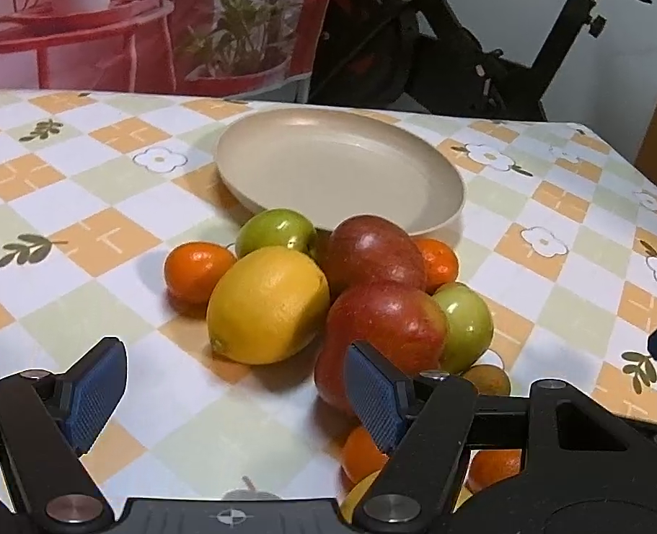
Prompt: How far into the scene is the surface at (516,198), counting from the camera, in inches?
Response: The camera is 18.5in from the surface at (516,198).

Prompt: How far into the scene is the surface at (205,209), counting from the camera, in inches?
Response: The camera is 14.6in from the surface at (205,209).

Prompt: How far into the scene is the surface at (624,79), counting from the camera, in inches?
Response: The camera is 50.4in from the surface at (624,79).

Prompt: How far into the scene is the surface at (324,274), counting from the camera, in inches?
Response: The camera is 11.3in from the surface at (324,274).

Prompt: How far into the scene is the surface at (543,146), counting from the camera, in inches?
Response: The camera is 23.3in from the surface at (543,146).

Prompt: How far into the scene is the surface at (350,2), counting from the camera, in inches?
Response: The camera is 52.8in from the surface at (350,2).

